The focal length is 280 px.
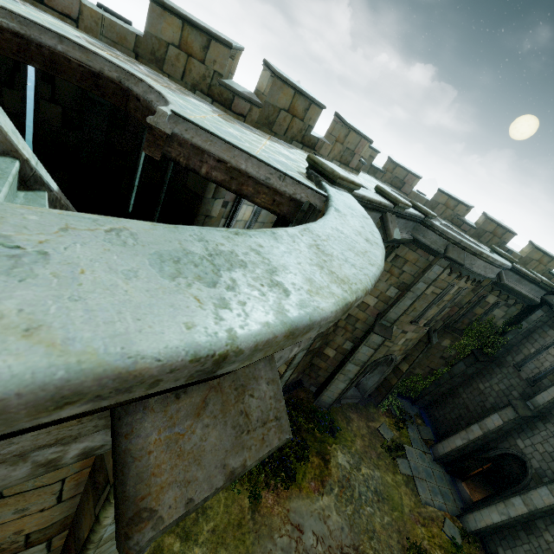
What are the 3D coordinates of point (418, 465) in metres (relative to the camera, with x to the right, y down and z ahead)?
(7.48, 9.96, 14.65)

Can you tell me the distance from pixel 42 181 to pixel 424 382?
2049 cm

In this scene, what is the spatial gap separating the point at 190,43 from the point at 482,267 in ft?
41.9

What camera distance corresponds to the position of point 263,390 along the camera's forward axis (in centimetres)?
152

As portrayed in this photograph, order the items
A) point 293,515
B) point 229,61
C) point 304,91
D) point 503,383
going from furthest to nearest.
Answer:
point 503,383
point 293,515
point 304,91
point 229,61

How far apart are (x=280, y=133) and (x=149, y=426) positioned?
29.7ft

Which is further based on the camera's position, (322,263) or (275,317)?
(322,263)

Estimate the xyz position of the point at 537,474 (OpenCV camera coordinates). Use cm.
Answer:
(1145, 867, 1215)

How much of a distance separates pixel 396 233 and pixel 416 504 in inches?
513

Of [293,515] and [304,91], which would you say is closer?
[304,91]

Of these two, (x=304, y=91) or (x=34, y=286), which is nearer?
(x=34, y=286)

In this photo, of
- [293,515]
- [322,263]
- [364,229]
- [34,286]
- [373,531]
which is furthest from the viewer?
[373,531]

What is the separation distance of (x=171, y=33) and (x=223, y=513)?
14.2 meters

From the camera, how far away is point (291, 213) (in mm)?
4586

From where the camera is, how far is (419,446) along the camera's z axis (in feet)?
51.6

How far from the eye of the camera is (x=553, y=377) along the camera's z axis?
43.4 ft

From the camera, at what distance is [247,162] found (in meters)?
4.25

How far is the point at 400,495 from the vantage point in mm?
12898

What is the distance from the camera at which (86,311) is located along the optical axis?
2.73ft

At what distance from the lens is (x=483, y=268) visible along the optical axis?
11461mm

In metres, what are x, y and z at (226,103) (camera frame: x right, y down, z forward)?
(-1.34, -4.60, 7.35)

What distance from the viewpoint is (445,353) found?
17062 mm

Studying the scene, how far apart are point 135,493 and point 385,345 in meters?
14.4
